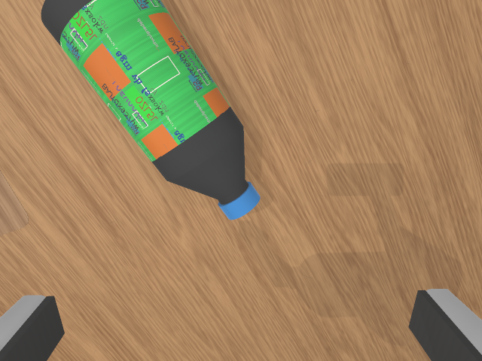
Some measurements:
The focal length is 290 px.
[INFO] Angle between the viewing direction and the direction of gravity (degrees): 17
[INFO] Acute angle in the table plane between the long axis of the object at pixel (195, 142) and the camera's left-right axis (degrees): 56
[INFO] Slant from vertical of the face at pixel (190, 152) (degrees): 87
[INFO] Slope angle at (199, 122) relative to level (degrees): 23
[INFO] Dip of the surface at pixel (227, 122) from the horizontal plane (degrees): 52
